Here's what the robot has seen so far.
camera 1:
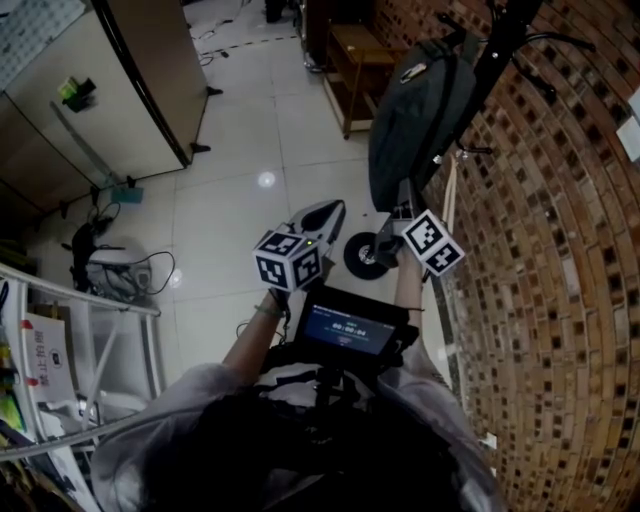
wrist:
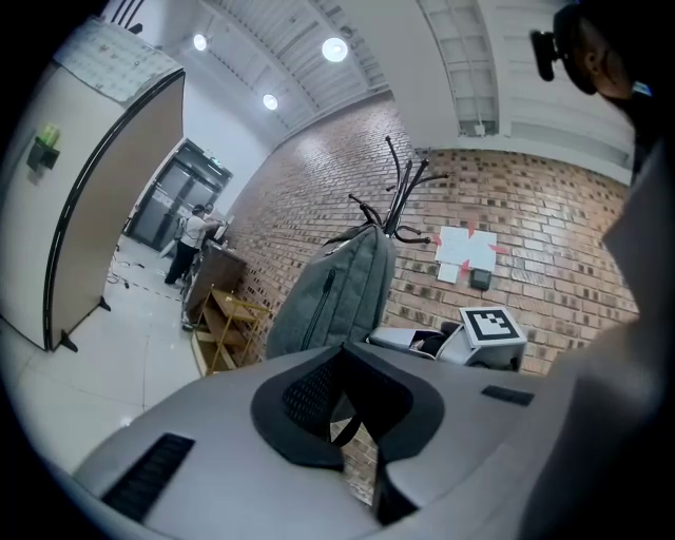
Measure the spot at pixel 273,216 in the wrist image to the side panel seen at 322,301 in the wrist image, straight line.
I'd say 6.7 feet.
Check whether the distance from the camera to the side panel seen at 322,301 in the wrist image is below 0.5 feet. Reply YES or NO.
NO.
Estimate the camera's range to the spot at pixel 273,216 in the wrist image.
About 6.5 feet.
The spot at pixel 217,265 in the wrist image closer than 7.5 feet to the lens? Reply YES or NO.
YES.
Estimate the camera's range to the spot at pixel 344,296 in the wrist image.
About 0.9 feet from the camera.
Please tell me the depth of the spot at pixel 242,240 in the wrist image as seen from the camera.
Estimated at 7.7 feet.
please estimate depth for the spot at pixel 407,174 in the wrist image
About 1.9 feet from the camera.
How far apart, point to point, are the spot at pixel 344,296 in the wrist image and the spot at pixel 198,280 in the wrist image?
Close to 6.1 feet.
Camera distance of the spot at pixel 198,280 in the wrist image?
The spot at pixel 198,280 in the wrist image sits about 4.5 feet away.
